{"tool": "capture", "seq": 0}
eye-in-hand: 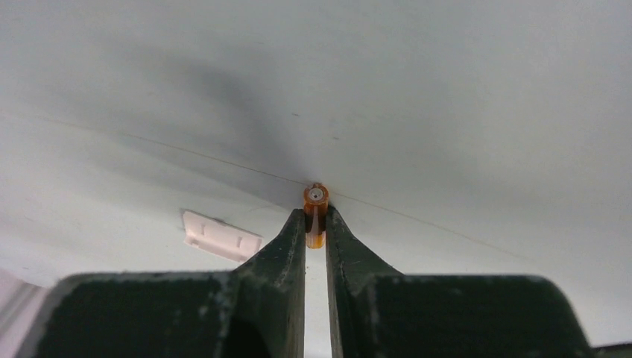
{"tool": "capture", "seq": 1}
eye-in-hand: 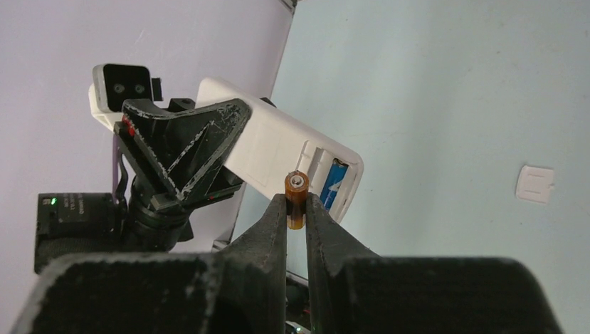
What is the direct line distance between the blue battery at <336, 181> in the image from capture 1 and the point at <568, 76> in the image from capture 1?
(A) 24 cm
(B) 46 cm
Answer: B
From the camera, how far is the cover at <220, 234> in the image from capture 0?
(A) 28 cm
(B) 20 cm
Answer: B
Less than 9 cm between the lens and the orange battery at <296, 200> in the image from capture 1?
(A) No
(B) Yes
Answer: A
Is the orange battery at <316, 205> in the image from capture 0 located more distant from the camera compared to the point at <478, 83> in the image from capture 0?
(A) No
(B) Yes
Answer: B
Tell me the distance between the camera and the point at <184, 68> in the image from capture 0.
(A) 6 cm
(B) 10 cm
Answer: B
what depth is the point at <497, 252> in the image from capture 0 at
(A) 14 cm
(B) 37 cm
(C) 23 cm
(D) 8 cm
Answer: A
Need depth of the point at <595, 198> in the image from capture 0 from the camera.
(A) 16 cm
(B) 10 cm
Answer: B
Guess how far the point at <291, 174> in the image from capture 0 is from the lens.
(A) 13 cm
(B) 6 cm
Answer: A
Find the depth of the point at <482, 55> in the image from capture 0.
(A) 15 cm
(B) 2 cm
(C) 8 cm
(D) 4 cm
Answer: C
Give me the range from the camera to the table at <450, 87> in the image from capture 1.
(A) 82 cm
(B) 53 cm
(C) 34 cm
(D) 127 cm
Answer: B
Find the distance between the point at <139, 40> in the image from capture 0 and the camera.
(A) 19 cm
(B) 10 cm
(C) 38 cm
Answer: B
